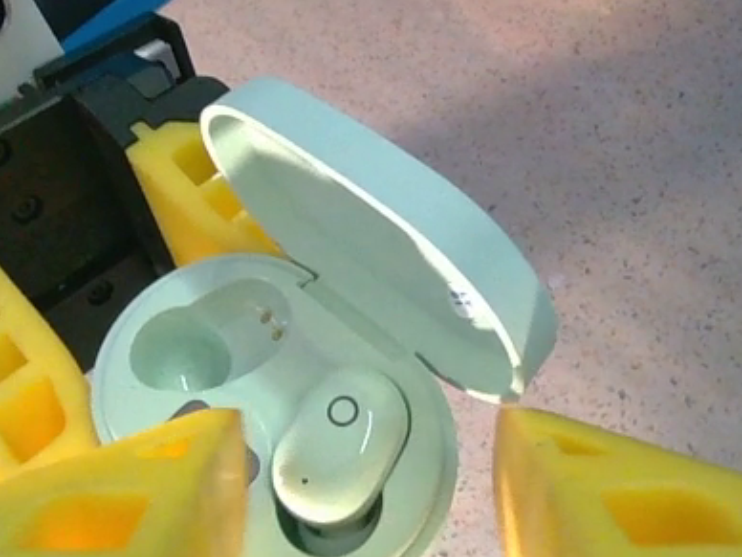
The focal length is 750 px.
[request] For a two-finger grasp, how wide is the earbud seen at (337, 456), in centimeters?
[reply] About 1.4 centimeters across.
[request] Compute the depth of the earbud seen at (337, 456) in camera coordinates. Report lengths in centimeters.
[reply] It's roughly 9.6 centimeters from the lens.
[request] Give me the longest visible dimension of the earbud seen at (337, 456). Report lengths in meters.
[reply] 0.021 meters or so.
